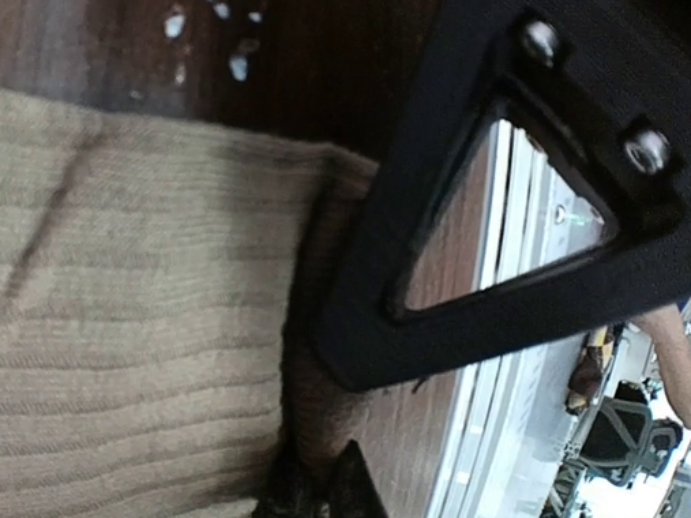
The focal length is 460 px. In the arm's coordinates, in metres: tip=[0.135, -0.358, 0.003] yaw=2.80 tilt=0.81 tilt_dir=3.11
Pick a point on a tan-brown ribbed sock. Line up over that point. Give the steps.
Tan-brown ribbed sock: at (79, 270)
Going straight down, the gripper lands at: (309, 455)
Gap right in the image ≈ -0.043 m
Gap up in the image ≈ 0.054 m
Image right, in the arm's axes = (cos(yaw), sin(yaw)) = (cos(2.80), sin(2.80)) = (-0.942, 0.335)
Image up, in the arm's axes = (-sin(yaw), cos(yaw)) = (-0.335, -0.942)
Move = gap right * image right + gap up * image up = -0.043 * (-0.942, 0.335) + 0.054 * (-0.335, -0.942) = (0.022, -0.065) m
New position = tip + move = (0.135, -0.358) + (0.022, -0.065) = (0.157, -0.423) m
Length of the move = sqrt(0.022^2 + (-0.065)^2) = 0.069 m
Lined up before moving (within 0.02 m)? 0.069 >= 0.02, so no
